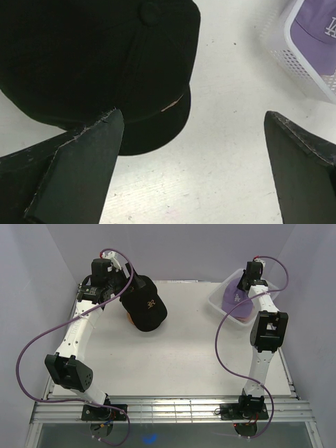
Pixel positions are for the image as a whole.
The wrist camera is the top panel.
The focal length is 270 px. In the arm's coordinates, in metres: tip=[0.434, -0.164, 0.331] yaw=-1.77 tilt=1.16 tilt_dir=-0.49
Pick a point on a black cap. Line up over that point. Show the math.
Black cap: at (77, 21)
Going straight down, the gripper lands at: (135, 123)
Offset right in the picture ~ -0.056 m
Offset up in the picture ~ 0.063 m
Picture right, in the arm's axes = (cos(yaw), sin(yaw)) = (cos(-1.77), sin(-1.77)) = (-0.198, -0.980)
Picture up, in the arm's axes = (-sin(yaw), cos(yaw)) = (0.980, -0.198)
Move = offset right * picture right + offset up * picture up = -0.056 * (-0.198, -0.980) + 0.063 * (0.980, -0.198) = (0.073, 0.042) m
Goal = tip + move = (0.434, -0.164) + (0.073, 0.042) = (0.507, -0.122) m
Distance to move = sqrt(0.073**2 + 0.042**2) = 0.084 m
Lined up to begin with (within 0.02 m)? 0.084 >= 0.02, so no
